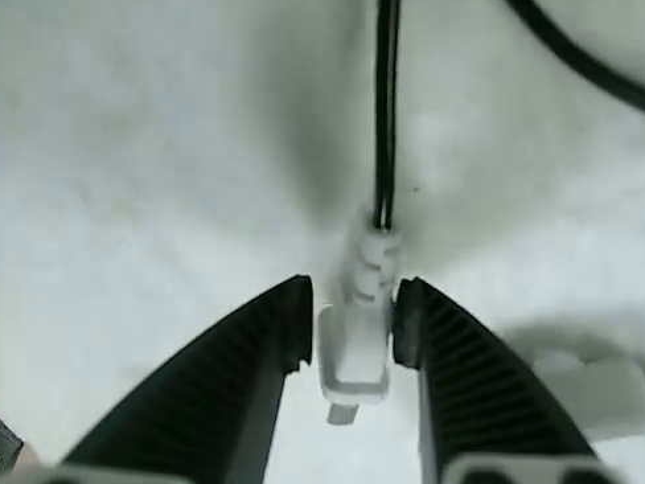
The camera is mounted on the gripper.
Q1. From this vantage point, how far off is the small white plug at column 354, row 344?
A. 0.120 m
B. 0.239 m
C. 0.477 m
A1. A. 0.120 m

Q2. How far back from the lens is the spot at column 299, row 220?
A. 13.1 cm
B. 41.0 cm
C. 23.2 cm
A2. A. 13.1 cm

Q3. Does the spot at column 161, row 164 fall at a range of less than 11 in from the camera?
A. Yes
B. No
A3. A. Yes

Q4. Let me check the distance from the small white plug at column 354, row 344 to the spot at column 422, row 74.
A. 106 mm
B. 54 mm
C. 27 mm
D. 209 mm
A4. B. 54 mm

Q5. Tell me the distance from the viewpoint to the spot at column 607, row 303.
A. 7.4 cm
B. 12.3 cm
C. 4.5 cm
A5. B. 12.3 cm

